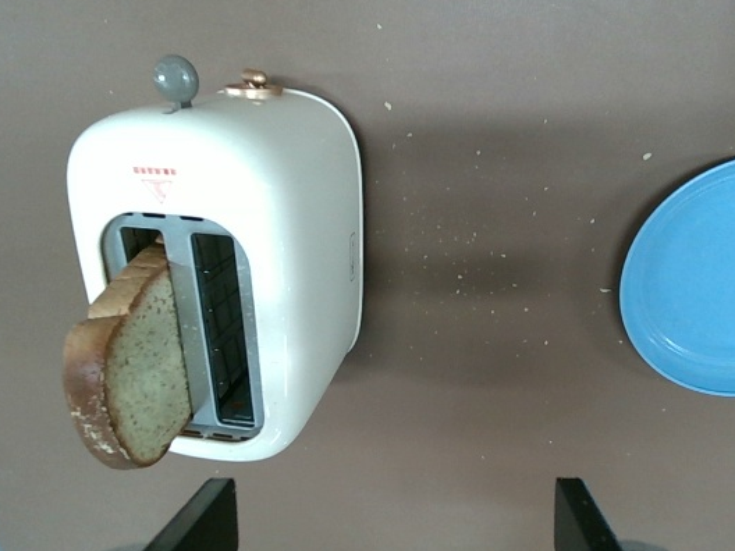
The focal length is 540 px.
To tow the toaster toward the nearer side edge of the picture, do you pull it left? yes
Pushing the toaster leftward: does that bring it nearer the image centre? no
